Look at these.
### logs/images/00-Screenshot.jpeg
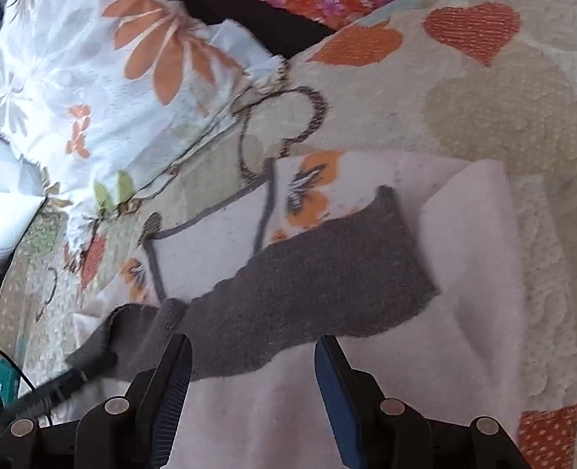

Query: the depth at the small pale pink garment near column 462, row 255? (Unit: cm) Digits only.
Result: 14
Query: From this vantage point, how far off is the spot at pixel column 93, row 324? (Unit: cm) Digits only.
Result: 35
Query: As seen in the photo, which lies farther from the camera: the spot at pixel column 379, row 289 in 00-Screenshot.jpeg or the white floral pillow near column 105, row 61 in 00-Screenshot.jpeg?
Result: white floral pillow near column 105, row 61 in 00-Screenshot.jpeg
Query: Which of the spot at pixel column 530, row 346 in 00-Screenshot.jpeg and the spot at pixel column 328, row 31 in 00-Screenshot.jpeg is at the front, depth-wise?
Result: spot at pixel column 530, row 346 in 00-Screenshot.jpeg
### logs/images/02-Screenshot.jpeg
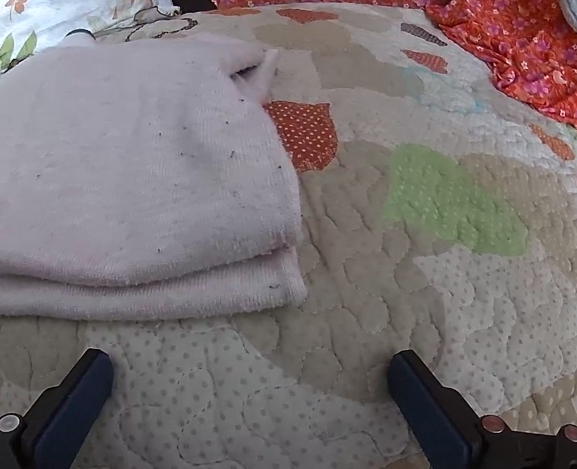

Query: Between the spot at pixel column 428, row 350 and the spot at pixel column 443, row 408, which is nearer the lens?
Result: spot at pixel column 443, row 408
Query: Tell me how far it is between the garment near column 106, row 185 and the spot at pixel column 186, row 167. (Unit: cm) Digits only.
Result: 4
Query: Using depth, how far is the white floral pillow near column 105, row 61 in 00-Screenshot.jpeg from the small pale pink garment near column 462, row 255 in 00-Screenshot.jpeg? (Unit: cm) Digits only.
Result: 38
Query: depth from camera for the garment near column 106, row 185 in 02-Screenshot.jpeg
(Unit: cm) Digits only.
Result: 12
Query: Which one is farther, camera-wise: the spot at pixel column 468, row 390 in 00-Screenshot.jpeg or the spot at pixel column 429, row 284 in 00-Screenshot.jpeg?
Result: spot at pixel column 429, row 284 in 00-Screenshot.jpeg
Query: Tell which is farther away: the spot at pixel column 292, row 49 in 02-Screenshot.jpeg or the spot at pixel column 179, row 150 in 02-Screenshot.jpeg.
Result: spot at pixel column 292, row 49 in 02-Screenshot.jpeg
